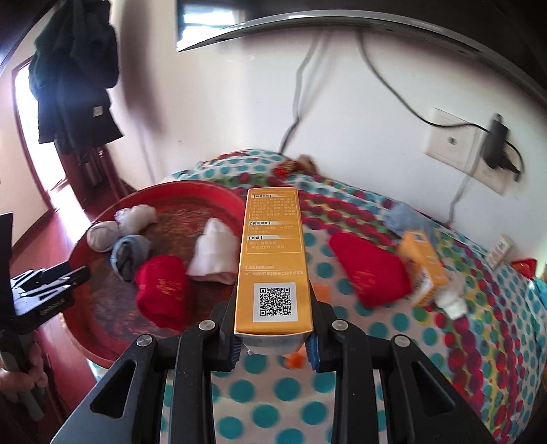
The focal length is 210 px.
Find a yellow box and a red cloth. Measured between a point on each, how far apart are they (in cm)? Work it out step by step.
Yellow box: at (274, 322), depth ~ 7.5 cm
Red cloth: at (376, 273), depth ~ 19.9 cm
Gap across the image ~ 10.9 cm
Depth gap = 19.9 - 7.5 = 12.4 cm
Distance = sqrt(gap across the image**2 + depth gap**2) = sqrt(10.9**2 + 12.4**2) = 16.5 cm
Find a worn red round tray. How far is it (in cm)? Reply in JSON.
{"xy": [103, 321], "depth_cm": 18.7}
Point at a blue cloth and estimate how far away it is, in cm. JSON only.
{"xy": [132, 250], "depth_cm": 22.1}
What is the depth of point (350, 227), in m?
0.310
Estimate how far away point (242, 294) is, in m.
0.084
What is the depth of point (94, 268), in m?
0.249
